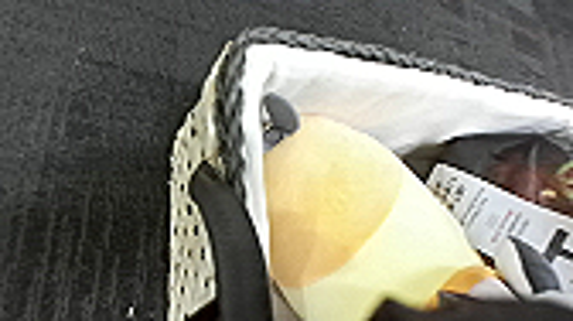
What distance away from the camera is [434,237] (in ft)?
0.661

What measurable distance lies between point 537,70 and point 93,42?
86.0cm

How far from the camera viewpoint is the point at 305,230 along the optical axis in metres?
0.202

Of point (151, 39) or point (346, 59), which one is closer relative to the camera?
point (346, 59)

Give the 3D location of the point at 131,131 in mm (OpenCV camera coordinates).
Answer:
(-137, -34, 277)

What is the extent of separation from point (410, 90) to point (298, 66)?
9.1 cm

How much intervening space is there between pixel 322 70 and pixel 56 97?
0.743 feet

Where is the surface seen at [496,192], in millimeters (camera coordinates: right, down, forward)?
(203, 23, 289)

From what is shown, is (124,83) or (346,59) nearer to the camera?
(346,59)

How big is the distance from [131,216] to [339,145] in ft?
0.611

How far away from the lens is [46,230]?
235 mm

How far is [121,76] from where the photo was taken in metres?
0.283

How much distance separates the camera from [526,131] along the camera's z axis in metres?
0.303

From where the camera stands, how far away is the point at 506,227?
28.1 centimetres

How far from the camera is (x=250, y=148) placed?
13.7 centimetres

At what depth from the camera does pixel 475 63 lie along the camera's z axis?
0.571 meters

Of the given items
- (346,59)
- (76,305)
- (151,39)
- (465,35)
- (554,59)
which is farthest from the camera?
(554,59)

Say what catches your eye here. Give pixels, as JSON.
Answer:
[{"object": "basket", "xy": [206, 172]}]
